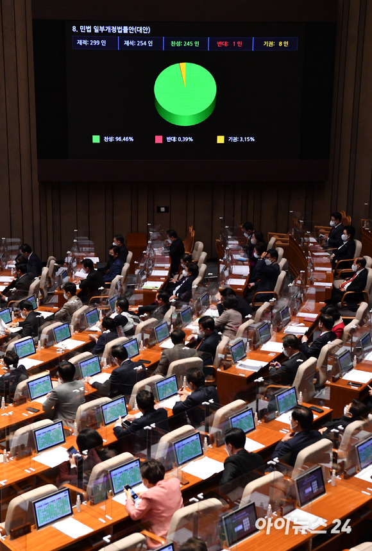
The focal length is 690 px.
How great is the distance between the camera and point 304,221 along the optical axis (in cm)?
1378

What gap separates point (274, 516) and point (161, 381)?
216 centimetres

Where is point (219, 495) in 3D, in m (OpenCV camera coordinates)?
(0.22, 1.45, 4.54)

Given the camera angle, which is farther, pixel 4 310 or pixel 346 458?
pixel 4 310

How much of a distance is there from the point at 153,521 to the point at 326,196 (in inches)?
419

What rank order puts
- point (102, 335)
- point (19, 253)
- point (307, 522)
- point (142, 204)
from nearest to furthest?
point (307, 522) < point (102, 335) < point (19, 253) < point (142, 204)

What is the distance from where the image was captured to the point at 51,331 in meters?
8.20

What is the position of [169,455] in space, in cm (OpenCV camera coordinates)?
(-13, 140, 538)

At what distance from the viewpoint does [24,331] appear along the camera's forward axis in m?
8.63

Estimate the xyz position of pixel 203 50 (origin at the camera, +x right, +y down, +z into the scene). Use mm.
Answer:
(331, -4221, 12938)

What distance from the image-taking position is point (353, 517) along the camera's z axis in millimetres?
4918

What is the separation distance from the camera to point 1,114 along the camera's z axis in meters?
13.6

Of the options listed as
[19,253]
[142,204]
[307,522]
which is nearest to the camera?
[307,522]

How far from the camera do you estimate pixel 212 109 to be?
13.1 metres

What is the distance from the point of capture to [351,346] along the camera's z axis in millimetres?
7336

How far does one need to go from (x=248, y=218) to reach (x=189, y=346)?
650cm

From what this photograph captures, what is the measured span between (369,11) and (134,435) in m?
10.8

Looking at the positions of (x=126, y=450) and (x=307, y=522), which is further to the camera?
(x=126, y=450)

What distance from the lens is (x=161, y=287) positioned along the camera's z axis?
10.8 metres

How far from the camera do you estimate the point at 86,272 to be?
10945 mm

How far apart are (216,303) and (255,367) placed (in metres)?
2.28

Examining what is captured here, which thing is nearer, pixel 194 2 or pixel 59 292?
pixel 59 292

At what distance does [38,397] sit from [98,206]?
305 inches
